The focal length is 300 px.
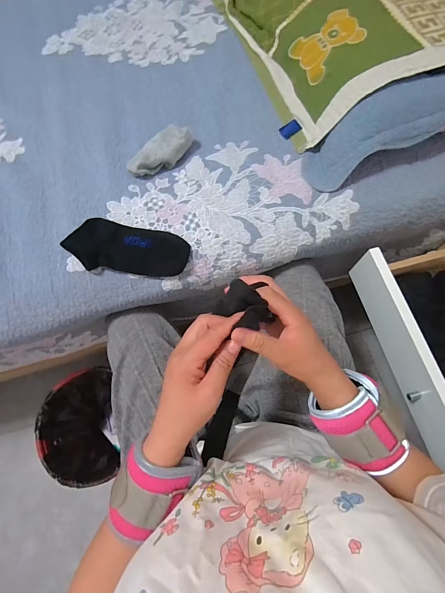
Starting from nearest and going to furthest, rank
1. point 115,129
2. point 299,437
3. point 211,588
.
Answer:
point 211,588 < point 299,437 < point 115,129

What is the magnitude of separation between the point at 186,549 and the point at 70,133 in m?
0.67

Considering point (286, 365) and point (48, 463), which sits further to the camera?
point (48, 463)

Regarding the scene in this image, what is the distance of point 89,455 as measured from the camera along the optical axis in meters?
0.73

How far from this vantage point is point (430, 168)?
50.5cm

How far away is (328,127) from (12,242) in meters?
0.56

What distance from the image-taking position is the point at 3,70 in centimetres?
65.6

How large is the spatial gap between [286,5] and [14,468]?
128.3cm

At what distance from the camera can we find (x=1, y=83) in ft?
2.10

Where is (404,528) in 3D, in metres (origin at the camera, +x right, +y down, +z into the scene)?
(0.123, 0.156, 0.200)

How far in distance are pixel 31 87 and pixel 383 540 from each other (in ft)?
2.95

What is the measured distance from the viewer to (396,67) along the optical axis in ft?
1.42

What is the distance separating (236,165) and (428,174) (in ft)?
1.07

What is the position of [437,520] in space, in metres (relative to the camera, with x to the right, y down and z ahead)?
(0.168, 0.175, 0.233)

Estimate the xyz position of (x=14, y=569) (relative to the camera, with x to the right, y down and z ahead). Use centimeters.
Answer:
(-55.0, 72.1, 78.5)

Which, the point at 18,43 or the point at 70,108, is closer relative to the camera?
the point at 70,108

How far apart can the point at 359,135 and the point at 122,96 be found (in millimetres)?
467

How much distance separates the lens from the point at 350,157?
47.5 centimetres

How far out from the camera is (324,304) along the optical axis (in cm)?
53.0

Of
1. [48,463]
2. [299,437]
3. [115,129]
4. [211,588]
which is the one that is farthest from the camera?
[48,463]

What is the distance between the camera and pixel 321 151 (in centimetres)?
50.7

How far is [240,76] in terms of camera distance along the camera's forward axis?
59.4cm

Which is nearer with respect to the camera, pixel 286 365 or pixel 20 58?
pixel 286 365
